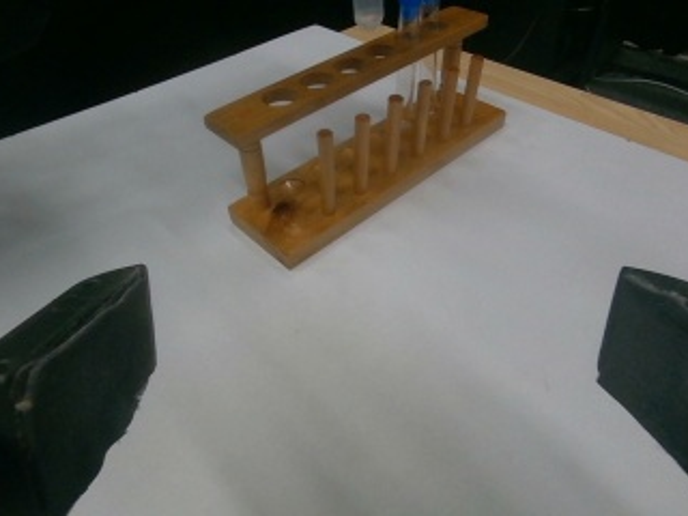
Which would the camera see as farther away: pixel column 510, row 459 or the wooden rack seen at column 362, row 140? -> The wooden rack seen at column 362, row 140 is the farther one.
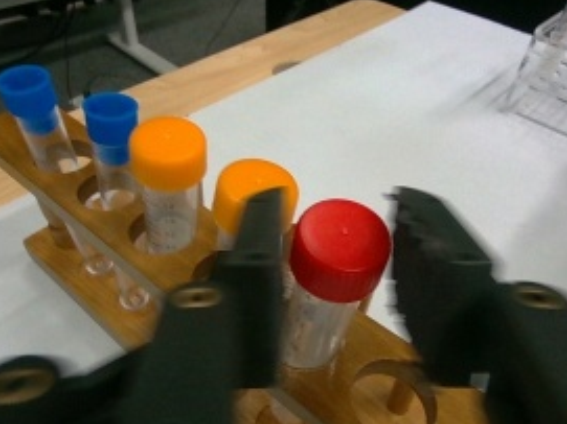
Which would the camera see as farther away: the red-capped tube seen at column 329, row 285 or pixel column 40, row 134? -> Pixel column 40, row 134 is the farther one.
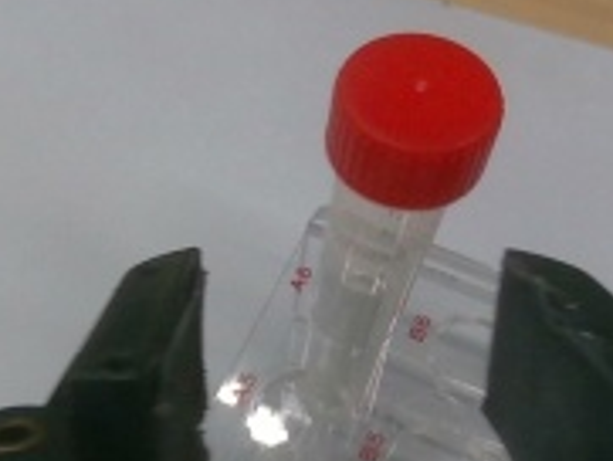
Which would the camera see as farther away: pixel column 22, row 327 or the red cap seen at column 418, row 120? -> Pixel column 22, row 327 is the farther one.
